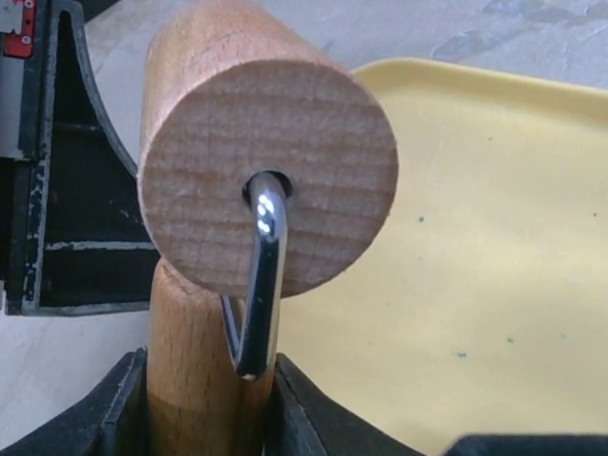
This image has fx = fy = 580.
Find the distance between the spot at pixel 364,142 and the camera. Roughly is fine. Looking through the camera, the spot at pixel 364,142 is about 71 millimetres away.
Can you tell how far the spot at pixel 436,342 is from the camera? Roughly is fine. The camera sees the spot at pixel 436,342 at a depth of 190 millimetres.
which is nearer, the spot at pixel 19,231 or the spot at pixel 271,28 Between the spot at pixel 271,28 and the spot at pixel 19,231, the nearer to the camera turns out to be the spot at pixel 271,28.
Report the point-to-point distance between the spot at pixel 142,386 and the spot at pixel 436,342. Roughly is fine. The direct distance between the spot at pixel 142,386 and the spot at pixel 436,342 works out to 109 millimetres.
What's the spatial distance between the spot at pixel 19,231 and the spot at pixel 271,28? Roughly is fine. Between the spot at pixel 19,231 and the spot at pixel 271,28, the distance is 121 millimetres.
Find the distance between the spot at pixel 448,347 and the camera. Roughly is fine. From the lens, the spot at pixel 448,347 is about 187 millimetres away.
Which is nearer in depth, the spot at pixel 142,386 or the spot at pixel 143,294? Of the spot at pixel 143,294 and the spot at pixel 142,386, the one nearer the lens is the spot at pixel 142,386.
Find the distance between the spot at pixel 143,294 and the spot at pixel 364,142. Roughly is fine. In the real scene, the spot at pixel 143,294 and the spot at pixel 364,142 are separated by 151 millimetres, point to point.
